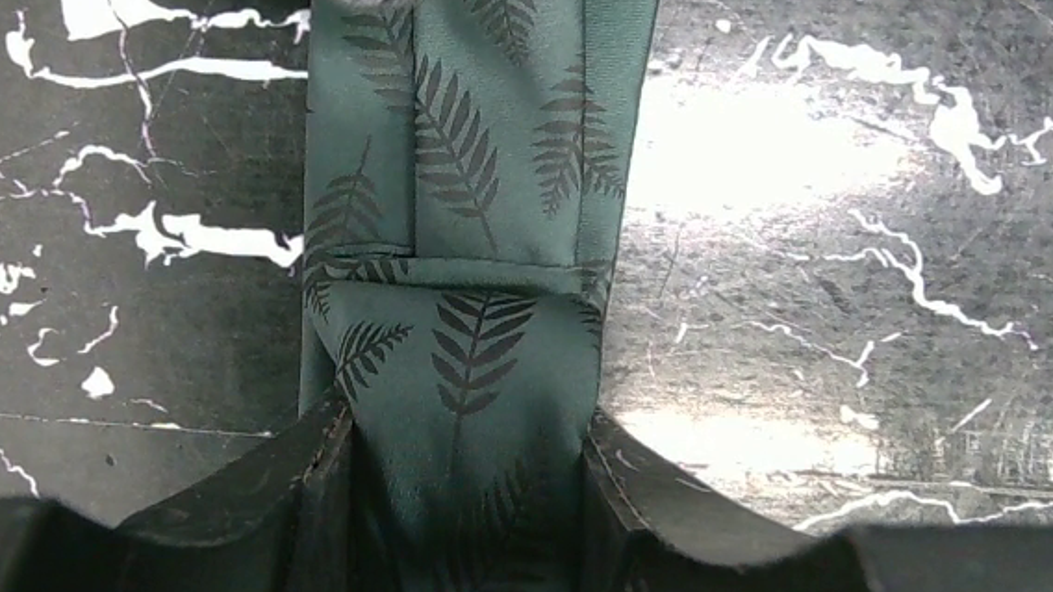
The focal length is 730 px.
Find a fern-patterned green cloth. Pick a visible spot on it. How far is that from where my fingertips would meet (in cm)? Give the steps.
Where the fingertips would meet: at (471, 392), depth ≈ 14.9 cm
Fern-patterned green cloth: at (471, 115), depth ≈ 13.9 cm
Forward = object depth - fingertip depth = 13.9 - 14.9 = -1.0 cm
Right of the fingertips ≈ 0.0 cm
Down from the fingertips ≈ -5.4 cm
Total distance = sqrt(forward^2 + right^2 + down^2) = sqrt((-1.0)^2 + 0.0^2 + (-5.4)^2) = 5.5 cm
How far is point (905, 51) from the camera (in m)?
0.14
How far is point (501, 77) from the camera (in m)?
0.14
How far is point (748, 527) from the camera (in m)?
0.07
